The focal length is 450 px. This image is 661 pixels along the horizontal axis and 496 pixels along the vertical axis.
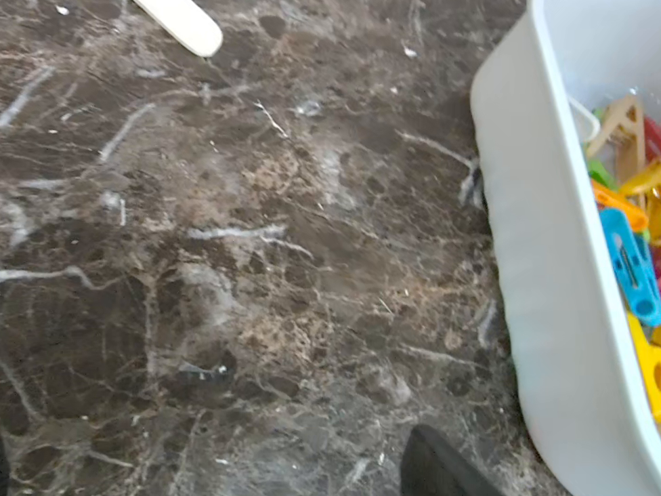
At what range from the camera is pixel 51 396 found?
0.166 m

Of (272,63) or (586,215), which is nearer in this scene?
(586,215)

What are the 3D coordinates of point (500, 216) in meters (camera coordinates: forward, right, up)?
(0.258, 0.078, 0.017)

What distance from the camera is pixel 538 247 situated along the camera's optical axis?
0.228 m

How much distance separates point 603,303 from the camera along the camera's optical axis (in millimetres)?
194

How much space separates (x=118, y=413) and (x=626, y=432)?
0.572 ft

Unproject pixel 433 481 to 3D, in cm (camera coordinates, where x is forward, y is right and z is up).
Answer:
(9.7, 1.7, -3.9)

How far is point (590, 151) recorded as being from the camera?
0.974ft

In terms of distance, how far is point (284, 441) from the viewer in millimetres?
200

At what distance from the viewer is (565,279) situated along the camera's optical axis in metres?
0.212

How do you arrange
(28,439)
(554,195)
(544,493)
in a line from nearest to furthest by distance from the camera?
(28,439) → (554,195) → (544,493)

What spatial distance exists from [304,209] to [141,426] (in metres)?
0.120

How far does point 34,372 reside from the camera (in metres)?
0.165

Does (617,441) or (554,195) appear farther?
(554,195)

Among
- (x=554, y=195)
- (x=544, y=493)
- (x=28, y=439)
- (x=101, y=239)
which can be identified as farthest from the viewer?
(x=544, y=493)

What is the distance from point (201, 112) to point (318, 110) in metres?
0.066

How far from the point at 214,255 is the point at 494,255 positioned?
0.146m

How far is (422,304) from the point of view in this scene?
9.59 inches

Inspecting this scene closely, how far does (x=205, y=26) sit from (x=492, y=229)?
18.3 cm

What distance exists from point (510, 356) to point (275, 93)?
16.7 cm

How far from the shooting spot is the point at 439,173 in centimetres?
27.2

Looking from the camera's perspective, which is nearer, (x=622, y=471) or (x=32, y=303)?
(x=32, y=303)

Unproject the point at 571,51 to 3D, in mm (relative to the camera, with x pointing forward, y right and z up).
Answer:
(306, 135, 110)
